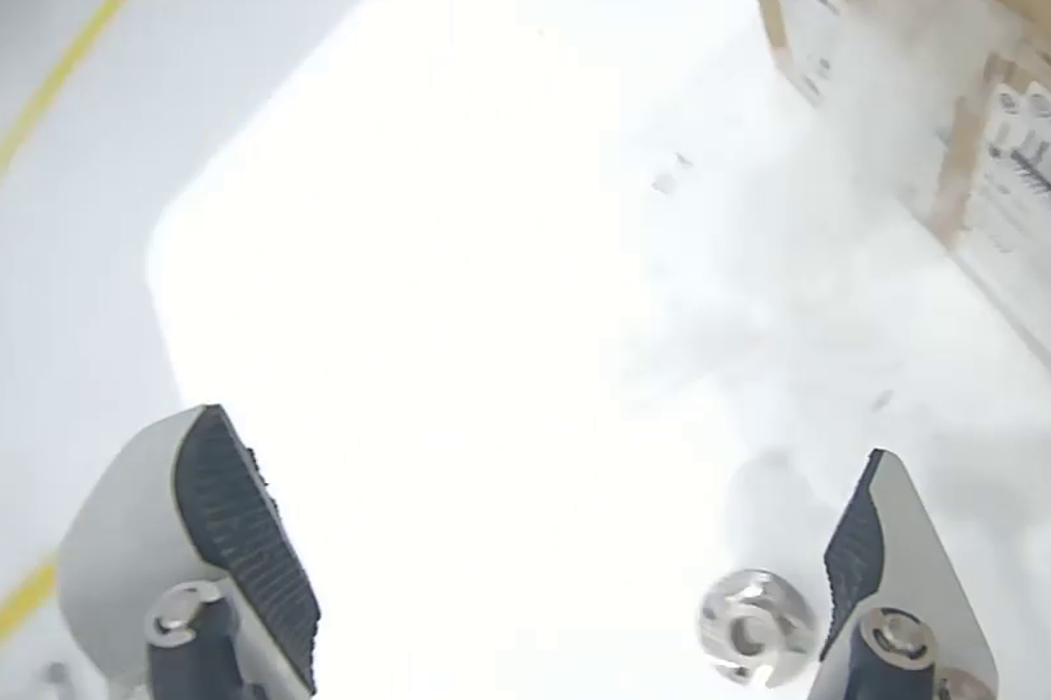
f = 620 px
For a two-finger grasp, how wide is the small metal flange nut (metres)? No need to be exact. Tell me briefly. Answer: 0.06 metres or so.
